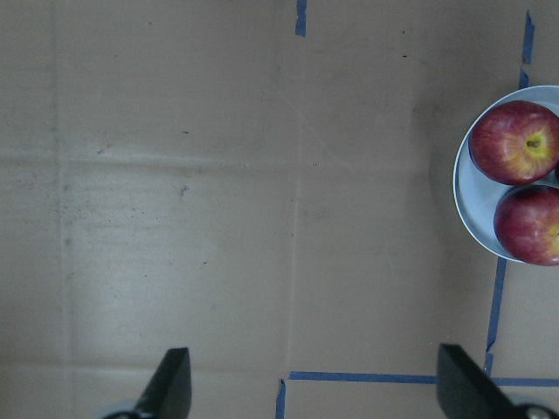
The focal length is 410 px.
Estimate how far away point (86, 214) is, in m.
0.432
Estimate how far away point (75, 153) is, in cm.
42.3
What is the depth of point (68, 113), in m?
0.417
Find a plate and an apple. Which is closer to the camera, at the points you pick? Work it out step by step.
Plate: at (478, 195), depth ≈ 42.9 cm
Apple: at (513, 143), depth ≈ 36.1 cm
Comparison: 36.1 < 42.9
Answer: apple
